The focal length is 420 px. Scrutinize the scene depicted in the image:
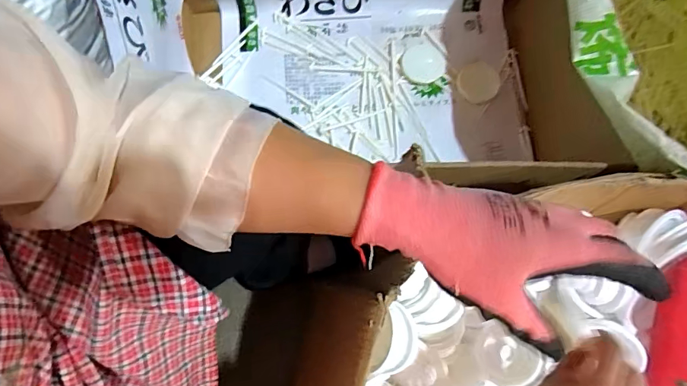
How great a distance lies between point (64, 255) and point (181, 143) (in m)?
0.18

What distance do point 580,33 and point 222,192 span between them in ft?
1.75

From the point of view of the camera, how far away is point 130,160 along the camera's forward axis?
0.26 meters

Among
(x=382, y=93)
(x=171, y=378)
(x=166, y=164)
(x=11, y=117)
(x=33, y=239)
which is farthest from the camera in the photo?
(x=382, y=93)

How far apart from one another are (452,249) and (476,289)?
2.6 centimetres

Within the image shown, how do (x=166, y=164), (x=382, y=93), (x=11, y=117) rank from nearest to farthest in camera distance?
(x=11, y=117), (x=166, y=164), (x=382, y=93)

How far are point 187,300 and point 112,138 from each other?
0.16m

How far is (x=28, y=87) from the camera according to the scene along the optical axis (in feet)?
0.69

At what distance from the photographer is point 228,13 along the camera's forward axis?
0.85 m

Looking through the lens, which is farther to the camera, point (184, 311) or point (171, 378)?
point (171, 378)

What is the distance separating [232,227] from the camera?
0.891 feet

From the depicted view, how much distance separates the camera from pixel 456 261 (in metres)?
0.23

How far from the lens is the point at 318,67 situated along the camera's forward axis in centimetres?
84.4

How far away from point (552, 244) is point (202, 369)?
38.2 centimetres

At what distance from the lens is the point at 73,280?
1.130ft

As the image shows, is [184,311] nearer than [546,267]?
No

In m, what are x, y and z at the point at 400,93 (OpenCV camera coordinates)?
(0.111, -0.196, 0.834)

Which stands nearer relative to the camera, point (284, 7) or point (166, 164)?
point (166, 164)

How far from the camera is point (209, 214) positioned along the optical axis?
0.869 ft

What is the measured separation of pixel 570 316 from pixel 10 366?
51.5 centimetres

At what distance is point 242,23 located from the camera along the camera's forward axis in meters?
0.88

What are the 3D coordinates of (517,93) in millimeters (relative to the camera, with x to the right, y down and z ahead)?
(335, -191, 817)

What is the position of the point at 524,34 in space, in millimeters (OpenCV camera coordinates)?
(351, -307, 824)
